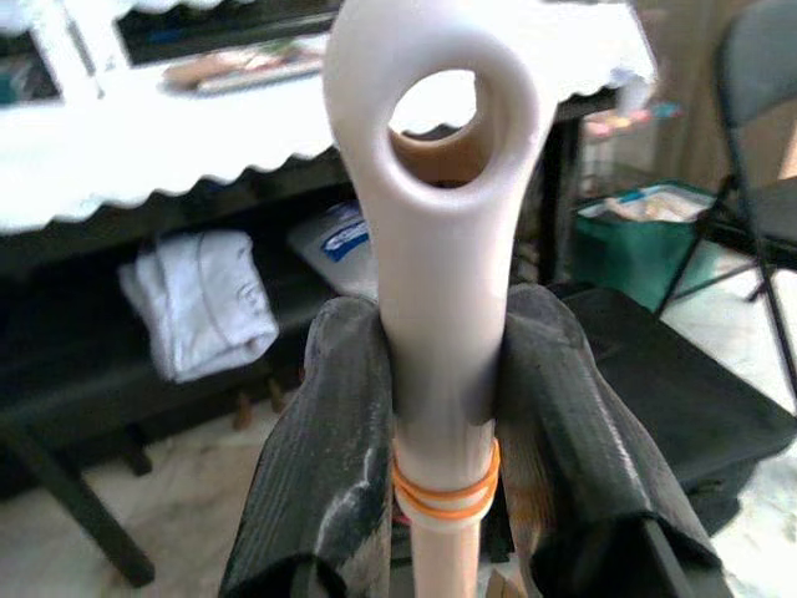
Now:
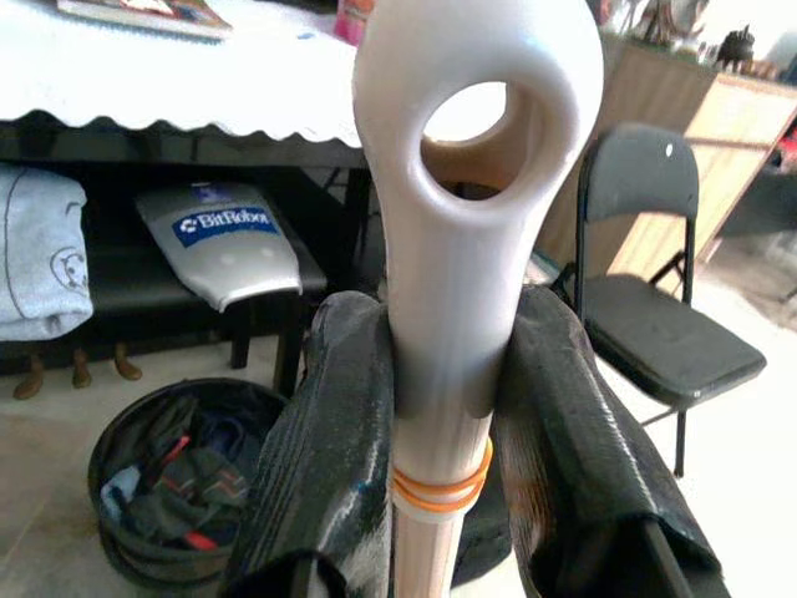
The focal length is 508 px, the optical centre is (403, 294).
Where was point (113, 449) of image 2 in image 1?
hidden
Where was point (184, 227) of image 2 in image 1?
[331, 245]
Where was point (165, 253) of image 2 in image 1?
[319, 272]
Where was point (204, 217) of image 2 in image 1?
[345, 232]
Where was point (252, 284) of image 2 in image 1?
hidden
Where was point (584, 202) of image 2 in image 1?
[726, 105]
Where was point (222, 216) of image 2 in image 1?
[359, 227]
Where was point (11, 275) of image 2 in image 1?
[214, 314]
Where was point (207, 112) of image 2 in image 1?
[325, 136]
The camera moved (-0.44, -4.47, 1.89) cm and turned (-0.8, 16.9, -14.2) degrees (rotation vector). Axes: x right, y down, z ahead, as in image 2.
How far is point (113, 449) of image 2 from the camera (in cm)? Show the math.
Match in image 1: hidden, so can't triangulate
Estimated depth ≈ 64.0 cm
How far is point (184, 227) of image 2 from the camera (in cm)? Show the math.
Match in image 1: (331, 245)
Lens distortion: small
With the camera's turn undone = (331, 245) rotated by (0.8, -16.9, 14.2) degrees = (185, 196)
Parallax in y = 196 - 227 = -31 px
Pixels from centre = 196 - 294 = -98 px
Depth = (focal length * move down - pixels from centre * move ahead) / parallax = (508 * (-4.47) - (-98) * 1.89) / (-31) = (-2270.76 - (-185.22)) / (-31) = -2085.54 / (-31) = 67.3 cm
